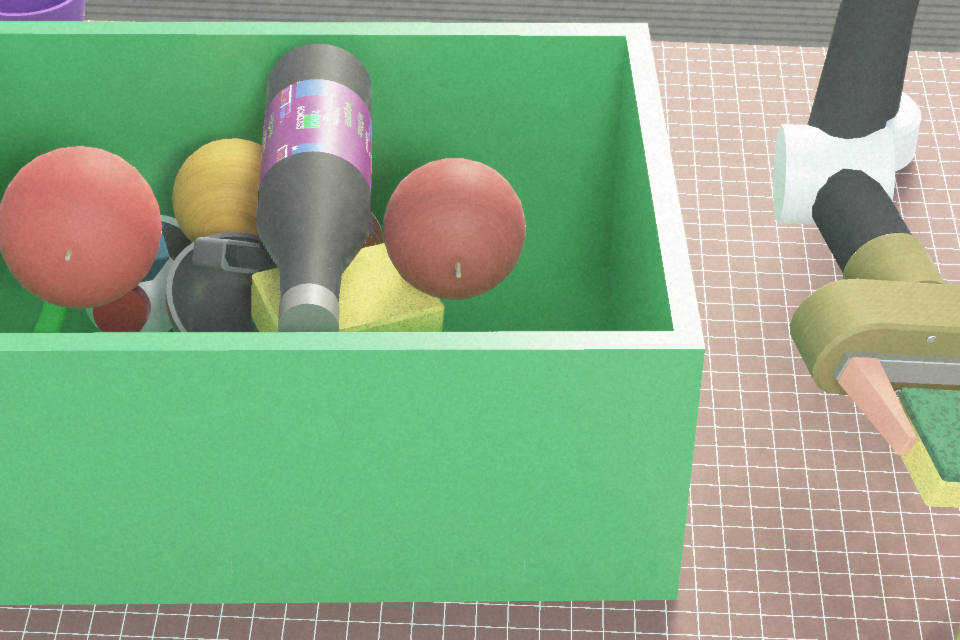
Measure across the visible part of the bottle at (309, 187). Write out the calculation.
Physical size: about 5.8 cm
Edge pixels: (259, 187), (370, 189)
Size in pixels = sqrt((370 - 259)^2 + (189 - 187)^2) = 111 px
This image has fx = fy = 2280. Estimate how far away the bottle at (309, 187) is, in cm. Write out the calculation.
Depth = focal length * physical size / size in pixels = 2280 * 5.8 / 111 = 119.1 cm
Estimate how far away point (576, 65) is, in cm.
132.9
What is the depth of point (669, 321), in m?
1.121
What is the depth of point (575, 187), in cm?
138.2
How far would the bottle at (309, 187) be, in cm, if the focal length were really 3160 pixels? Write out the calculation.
Depth = focal length * physical size / size in pixels = 3160 * 5.8 / 111 = 165.1 cm
